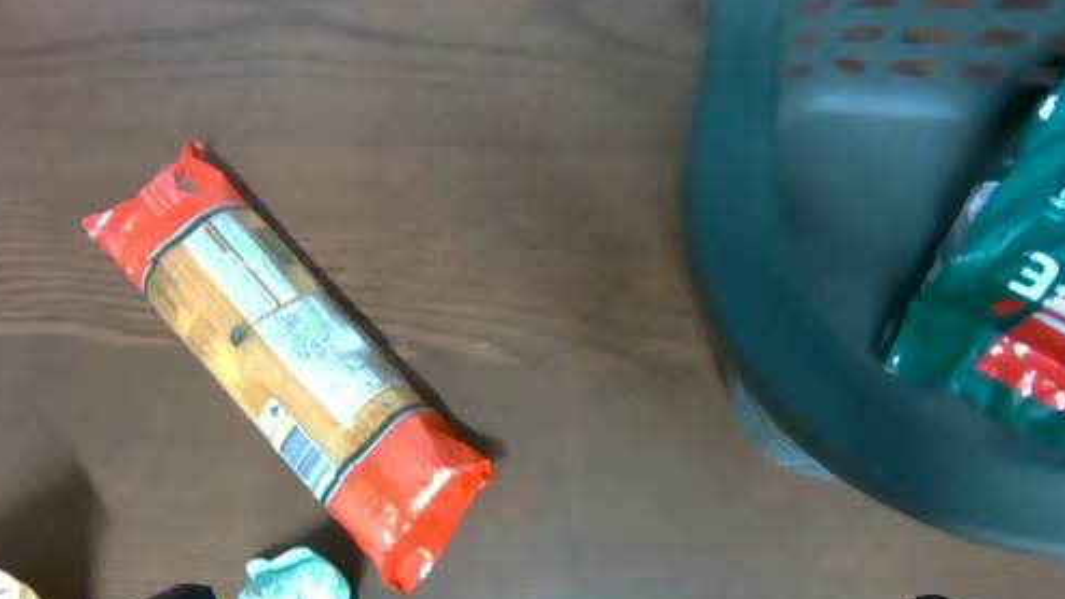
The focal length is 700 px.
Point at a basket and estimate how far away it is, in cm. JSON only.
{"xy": [867, 87], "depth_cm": 40.5}
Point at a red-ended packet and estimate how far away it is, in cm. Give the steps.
Position in the image: (384, 464)
Edges: (244, 408), (350, 317)
Apparent span = sqrt((350 - 244)^2 + (408 - 317)^2) = 140 px
Physical span ≈ 7.9 cm
Depth = focal length * physical span / apparent span = 700 * 7.9 / 140 = 39.5 cm
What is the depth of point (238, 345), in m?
0.399
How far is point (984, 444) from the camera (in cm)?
12.2
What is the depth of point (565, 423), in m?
0.410
